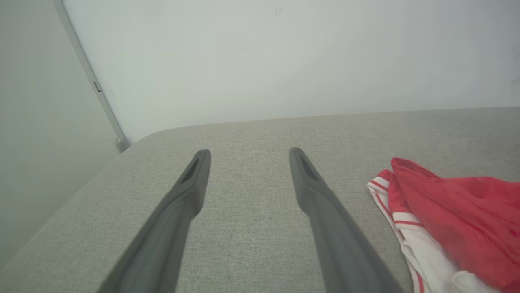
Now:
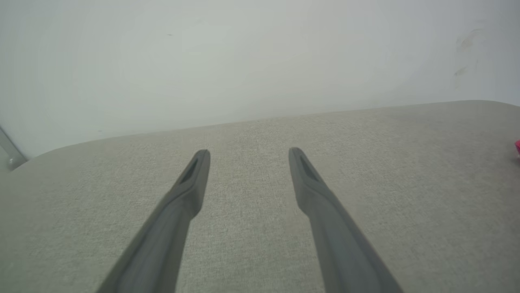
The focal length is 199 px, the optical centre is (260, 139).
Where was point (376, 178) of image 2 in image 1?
[409, 155]
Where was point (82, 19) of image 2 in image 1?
[184, 38]
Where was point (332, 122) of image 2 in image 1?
[377, 117]
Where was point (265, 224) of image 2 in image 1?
[324, 174]
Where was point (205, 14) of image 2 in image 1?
[273, 32]
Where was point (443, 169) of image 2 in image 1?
[468, 152]
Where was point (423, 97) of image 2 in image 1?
[475, 102]
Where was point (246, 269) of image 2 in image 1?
hidden
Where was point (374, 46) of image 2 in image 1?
[422, 53]
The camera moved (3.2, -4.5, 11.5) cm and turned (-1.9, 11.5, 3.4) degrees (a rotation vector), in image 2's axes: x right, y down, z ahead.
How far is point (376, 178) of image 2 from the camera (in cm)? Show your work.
Same point in image 1: (409, 155)
Lens distortion: small
Corrected for the turn = (409, 155) rotated by (1.9, -11.5, -3.4) degrees = (354, 140)
Shift in y = 140 − 178 = -38 px
Pixels from centre = 140 − 139 = 1 px
Depth = (focal length × move down − pixels from centre × move ahead) / shift = (199 × (-4.5) − 1 × 11.5) / (-38) = (-895.5 − 11.5) / (-38) = -907 / (-38) = 23.9 cm
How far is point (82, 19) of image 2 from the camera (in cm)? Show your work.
Same point in image 1: (184, 38)
Lens distortion: too large to triangulate
Estimated depth ≈ 42.8 cm
